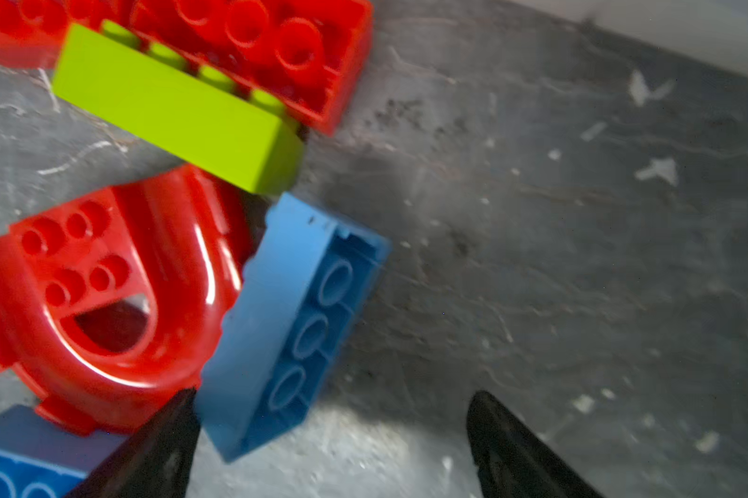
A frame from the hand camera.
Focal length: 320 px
> Starting from the current fingertip position, how should the arm move in the gripper frame to reach the blue brick at pixel [294, 314]?
a) left 0.9 cm, down 3.6 cm, back 0.3 cm b) left 0.9 cm, up 3.6 cm, back 0.3 cm
b
> The gripper needs to line up with the studs-up red brick at pixel [15, 1]; what side-to-side move does that take?
a) right 10.1 cm b) left 10.1 cm
b
> Is the lime green brick at pixel [176, 108] less than 21 cm from where the fingers end?
a) Yes b) No
a
> Camera view: the upturned red brick at pixel [255, 30] left or right of the gripper?
a) right b) left
b
